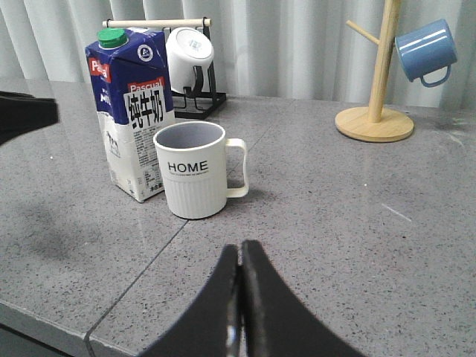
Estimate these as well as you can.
Counting pixel columns from the left edge, does the blue mug seen at x=425, y=50 come after the middle column?
Yes.
If a reach ended at the blue mug seen at x=425, y=50 instead of the cup seen at x=192, y=149, which way must the arm go to fix it, left or right?
Left.
